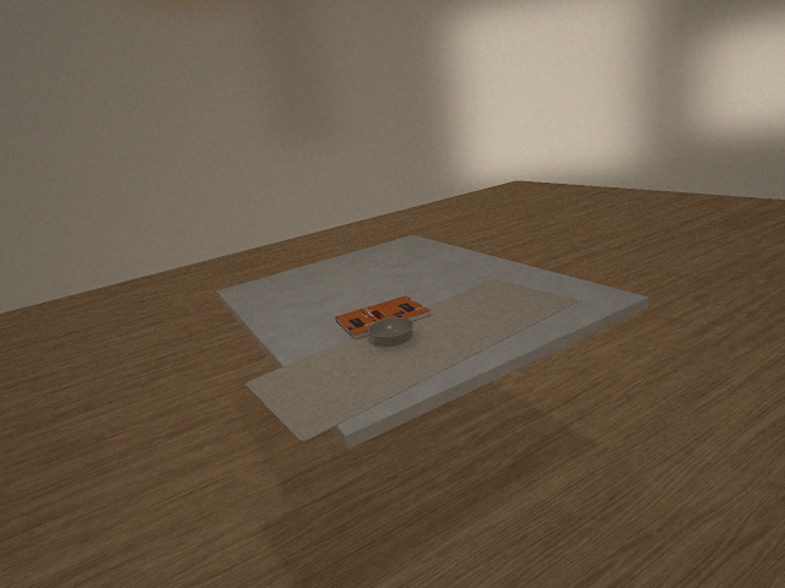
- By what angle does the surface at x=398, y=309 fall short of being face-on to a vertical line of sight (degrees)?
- 0°
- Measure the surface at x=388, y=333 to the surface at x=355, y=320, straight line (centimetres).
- 10.8 centimetres
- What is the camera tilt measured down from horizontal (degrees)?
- 20°
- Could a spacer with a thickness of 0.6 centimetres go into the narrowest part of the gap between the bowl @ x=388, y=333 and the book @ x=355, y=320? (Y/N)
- Y
